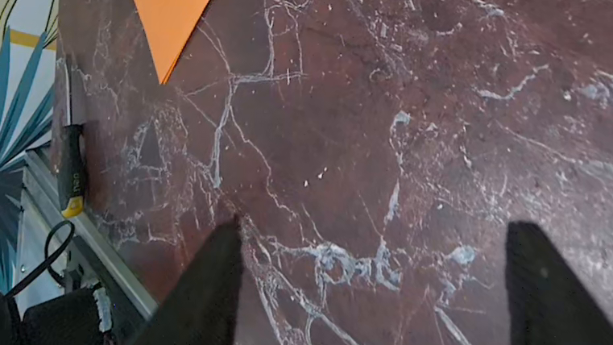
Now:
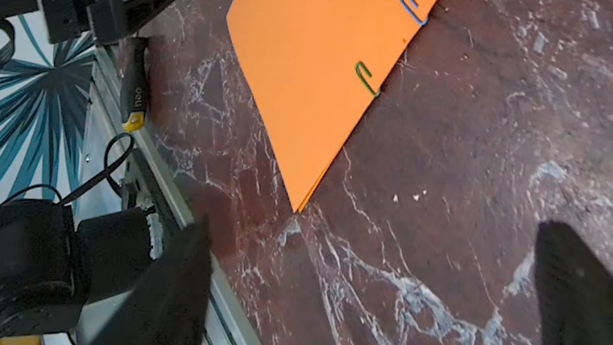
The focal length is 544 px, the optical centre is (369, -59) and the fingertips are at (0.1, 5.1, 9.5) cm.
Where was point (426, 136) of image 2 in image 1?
[321, 124]
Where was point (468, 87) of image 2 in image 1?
[344, 77]
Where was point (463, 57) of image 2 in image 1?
[339, 56]
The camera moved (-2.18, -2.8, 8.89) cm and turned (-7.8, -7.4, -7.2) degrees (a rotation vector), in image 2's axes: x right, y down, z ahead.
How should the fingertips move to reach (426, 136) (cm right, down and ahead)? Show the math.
In image 1: (321, 124)
Lens distortion: small
Without the rotation = (321, 124) rotated by (7.8, 7.4, 7.2) degrees = (375, 41)
Shift in y = 41 − 136 = -95 px
Pixels from centre = 41 − (-59) = 100 px
Depth = (focal length × move down − pixels from centre × move ahead) ÷ shift = (544 × (-2.8) − 100 × 8.89) ÷ (-95) = (-1523.2 − 889) ÷ (-95) = -2412.2 ÷ (-95) = 25.4 cm
Right of the camera ≈ 2.7 cm
Down from the camera ≈ 8.5 cm
Offset = (right, down, depth) − fingertips = (2.7, 8.5, 25.4) − (0.1, 5.1, 9.5) = (2.6, 3.4, 15.9) cm
Between the fingers? no
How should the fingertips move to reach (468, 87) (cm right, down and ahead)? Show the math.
In image 1: (344, 77)
Lens distortion: small
Without the rotation = (344, 77) rotated by (7.8, 7.4, 7.2) degrees = (402, 1)
Shift in y = 1 − 87 = -86 px
Pixels from centre = 1 − (-59) = 60 px
Depth = (focal length × move down − pixels from centre × move ahead) ÷ shift = (544 × (-2.8) − 60 × 8.89) ÷ (-86) = (-1523.2 − 533.4) ÷ (-86) = -2056.6 ÷ (-86) = 23.9 cm
Right of the camera ≈ 4.3 cm
Down from the camera ≈ 6.0 cm
Offset = (right, down, depth) − fingertips = (4.3, 6.0, 23.9) − (0.1, 5.1, 9.5) = (4.2, 0.9, 14.4) cm
Between the fingers? no
